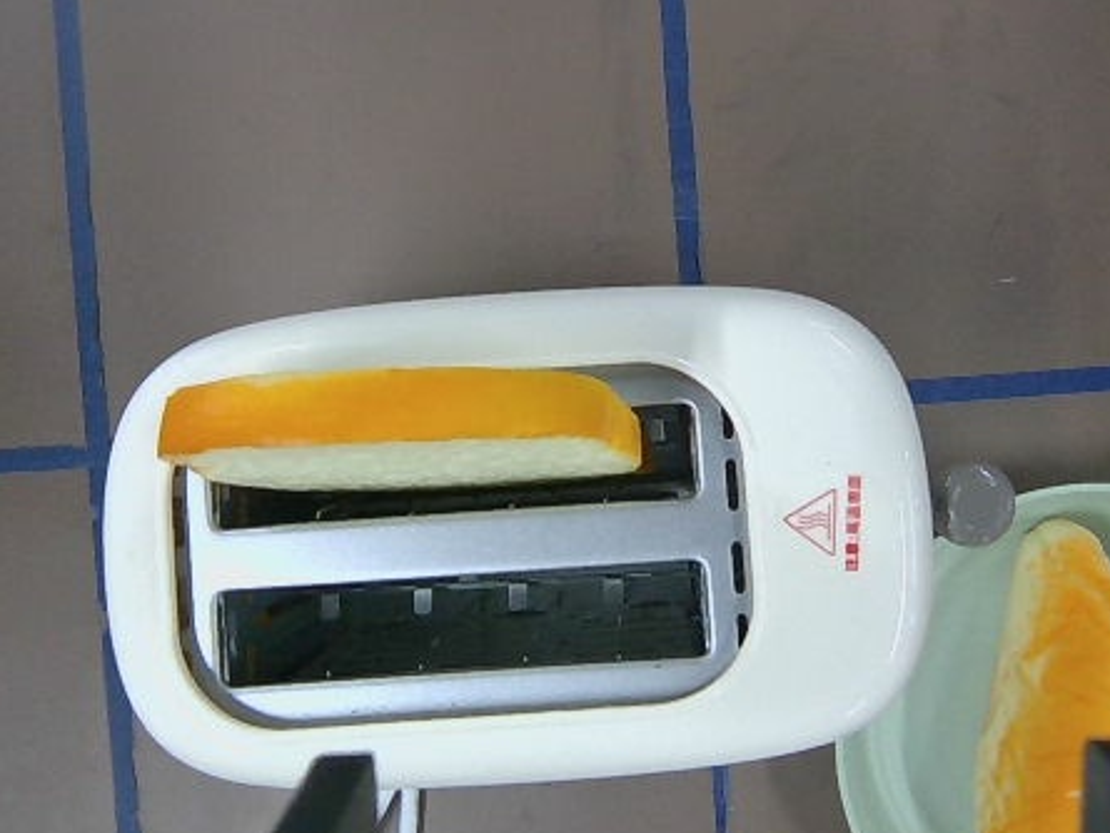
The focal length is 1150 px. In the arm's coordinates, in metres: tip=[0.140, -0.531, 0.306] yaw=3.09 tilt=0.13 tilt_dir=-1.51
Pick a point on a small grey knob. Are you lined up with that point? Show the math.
Small grey knob: at (976, 490)
Spot straight below the gripper: (692, 587)
Error right in the image ≈ 0.081 m
Error up in the image ≈ 0.024 m
Image right, in the arm's axes = (cos(yaw), sin(yaw)) = (cos(3.09), sin(3.09)) = (-0.999, 0.052)
Image up, in the arm's axes = (-sin(yaw), cos(yaw)) = (-0.052, -0.999)
Move = error right * image right + error up * image up = 0.081 * (-0.999, 0.052) + 0.024 * (-0.052, -0.999) = (-0.082, -0.020) m
New position = tip + move = (0.140, -0.531) + (-0.082, -0.020) = (0.058, -0.551) m
Distance to move = sqrt((-0.082)^2 + (-0.020)^2) = 0.084 m
Lined up (within 0.02 m)? 0.084 >= 0.02, so no
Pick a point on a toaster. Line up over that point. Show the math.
Toaster: at (707, 607)
Spot straight below the gripper: (692, 587)
Error right in the image ≈ 0.003 m
Error up in the image ≈ -0.005 m
Image right, in the arm's axes = (cos(yaw), sin(yaw)) = (cos(3.09), sin(3.09)) = (-0.999, 0.052)
Image up, in the arm's axes = (-sin(yaw), cos(yaw)) = (-0.052, -0.999)
Move = error right * image right + error up * image up = 0.003 * (-0.999, 0.052) + (-0.005) * (-0.052, -0.999) = (-0.003, 0.005) m
New position = tip + move = (0.140, -0.531) + (-0.003, 0.005) = (0.137, -0.526) m
Distance to move = sqrt((-0.003)^2 + 0.005^2) = 0.006 m
Lined up already (within 0.02 m)? 0.006 < 0.02, so yes
